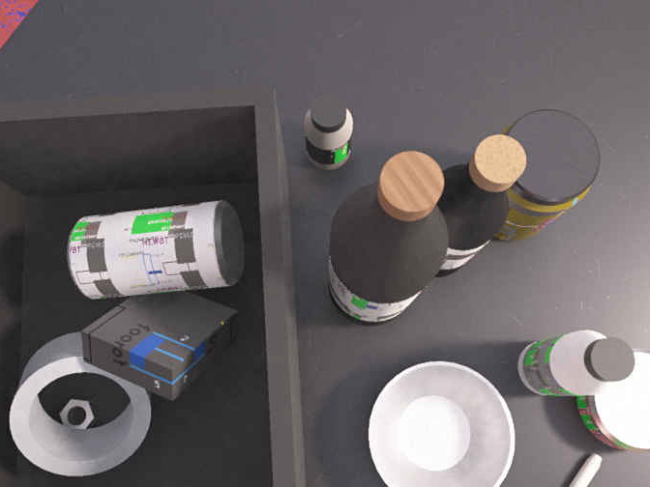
In the comparison between the bottle located at (x=576, y=363) and the nut located at (x=71, y=409), the closer to the camera is the bottle.
The camera is separated from the can located at (x=640, y=407) by 0.55 metres.
From where the picture was taken, the point at (x=431, y=61) is about 0.66 metres away.
Taking depth into account, the nut located at (x=71, y=409) and the point at (x=132, y=386) are 0.09 metres apart.
Measured from the camera, the point at (x=579, y=142) is 0.51 metres away.
Between the point at (x=113, y=337) and the point at (x=4, y=397), the object deeper in the scene is the point at (x=4, y=397).
Relative to the camera, the point at (x=216, y=480) sits at a depth of 0.57 metres.
